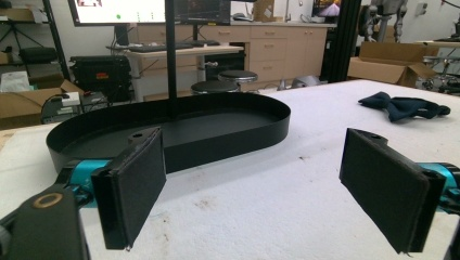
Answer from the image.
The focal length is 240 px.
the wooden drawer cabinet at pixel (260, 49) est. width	0.21 m
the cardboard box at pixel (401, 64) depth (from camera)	1.81 m
